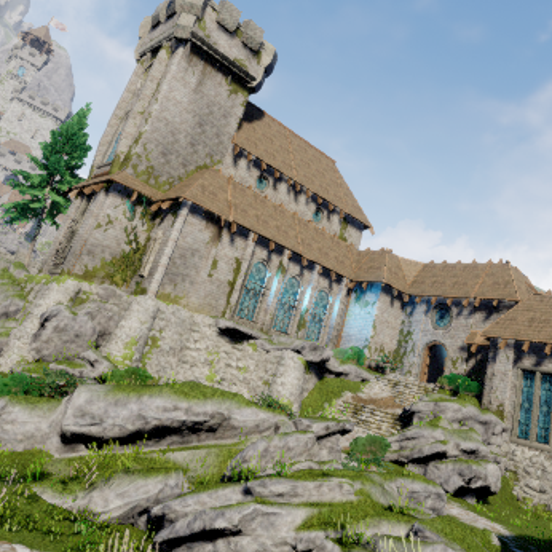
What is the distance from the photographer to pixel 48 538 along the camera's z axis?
574 inches

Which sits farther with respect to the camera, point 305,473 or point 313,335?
point 313,335

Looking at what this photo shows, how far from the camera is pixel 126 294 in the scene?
102 ft

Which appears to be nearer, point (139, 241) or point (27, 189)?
point (139, 241)

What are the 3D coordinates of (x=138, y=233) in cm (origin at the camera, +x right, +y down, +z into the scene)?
(-804, -275, 3204)

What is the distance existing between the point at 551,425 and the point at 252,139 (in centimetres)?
2626

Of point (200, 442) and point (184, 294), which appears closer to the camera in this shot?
point (200, 442)

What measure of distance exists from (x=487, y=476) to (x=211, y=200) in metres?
20.5

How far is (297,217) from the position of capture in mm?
37609

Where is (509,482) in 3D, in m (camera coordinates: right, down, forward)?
(11.65, 10.07, 25.96)

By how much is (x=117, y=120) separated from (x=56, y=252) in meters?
9.67

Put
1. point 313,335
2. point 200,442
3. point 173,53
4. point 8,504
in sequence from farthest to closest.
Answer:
1. point 313,335
2. point 173,53
3. point 200,442
4. point 8,504

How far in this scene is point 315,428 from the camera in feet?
61.5

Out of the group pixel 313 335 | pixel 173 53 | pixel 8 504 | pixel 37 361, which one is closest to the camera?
pixel 8 504

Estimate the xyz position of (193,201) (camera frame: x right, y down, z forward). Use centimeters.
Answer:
(-462, -442, 3017)

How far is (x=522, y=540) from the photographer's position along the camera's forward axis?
16.6 m

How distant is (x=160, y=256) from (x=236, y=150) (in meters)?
9.74

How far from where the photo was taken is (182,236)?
3046 centimetres

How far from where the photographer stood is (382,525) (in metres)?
13.1

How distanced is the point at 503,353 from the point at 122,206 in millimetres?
23486

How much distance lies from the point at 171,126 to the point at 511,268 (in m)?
24.9

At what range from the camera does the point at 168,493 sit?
16.7 meters

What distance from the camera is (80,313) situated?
28396 millimetres
